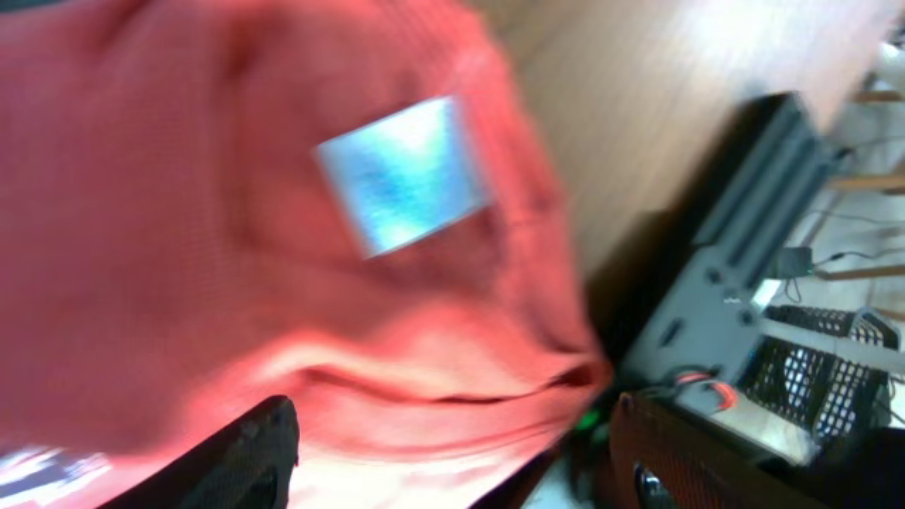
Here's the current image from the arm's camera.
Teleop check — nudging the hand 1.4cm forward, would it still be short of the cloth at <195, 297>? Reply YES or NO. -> YES
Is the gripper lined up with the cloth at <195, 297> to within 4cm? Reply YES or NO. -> NO
